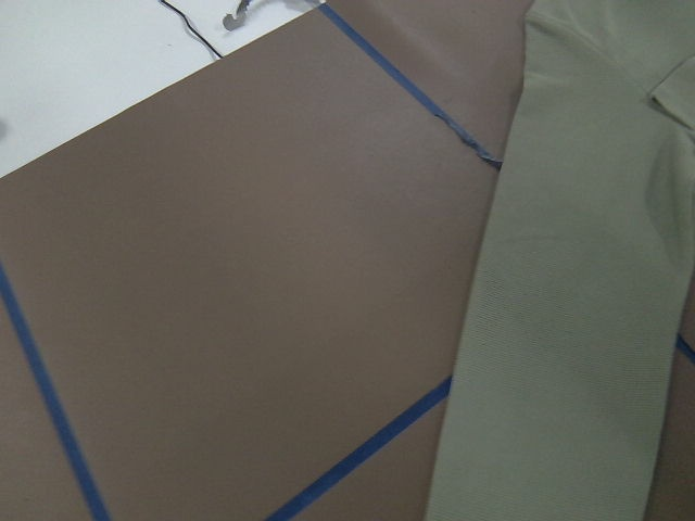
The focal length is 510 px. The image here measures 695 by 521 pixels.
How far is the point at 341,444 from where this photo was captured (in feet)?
1.06

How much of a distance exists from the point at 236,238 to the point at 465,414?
0.692 feet

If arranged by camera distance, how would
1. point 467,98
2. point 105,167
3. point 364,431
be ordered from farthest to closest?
point 467,98, point 105,167, point 364,431

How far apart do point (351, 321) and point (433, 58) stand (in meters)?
0.27

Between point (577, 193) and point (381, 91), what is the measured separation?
189mm

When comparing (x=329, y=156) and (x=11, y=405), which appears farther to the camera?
(x=329, y=156)

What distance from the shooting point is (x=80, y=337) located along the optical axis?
0.36 metres

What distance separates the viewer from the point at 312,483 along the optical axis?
0.32 m

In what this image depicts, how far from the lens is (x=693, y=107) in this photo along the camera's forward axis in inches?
17.39

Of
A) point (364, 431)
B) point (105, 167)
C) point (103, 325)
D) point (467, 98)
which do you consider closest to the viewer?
point (364, 431)

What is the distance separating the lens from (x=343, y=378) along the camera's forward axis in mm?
343

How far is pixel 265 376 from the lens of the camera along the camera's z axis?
0.34 m

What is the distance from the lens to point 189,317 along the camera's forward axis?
0.36m

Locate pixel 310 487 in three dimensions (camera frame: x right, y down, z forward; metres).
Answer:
(-0.024, 0.140, 0.314)

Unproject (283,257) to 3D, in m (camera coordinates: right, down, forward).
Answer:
(-0.049, -0.004, 0.384)

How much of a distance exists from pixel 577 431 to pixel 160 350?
285 mm

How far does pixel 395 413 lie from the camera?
1.092 feet

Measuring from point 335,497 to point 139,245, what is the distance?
0.767 feet

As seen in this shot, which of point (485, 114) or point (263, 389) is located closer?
point (263, 389)

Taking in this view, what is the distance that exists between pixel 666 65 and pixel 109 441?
0.56 m

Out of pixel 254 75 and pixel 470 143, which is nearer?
pixel 470 143

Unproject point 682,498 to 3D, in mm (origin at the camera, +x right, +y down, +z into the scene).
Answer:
(205, 145, 307)

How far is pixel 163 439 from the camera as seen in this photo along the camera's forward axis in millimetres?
327
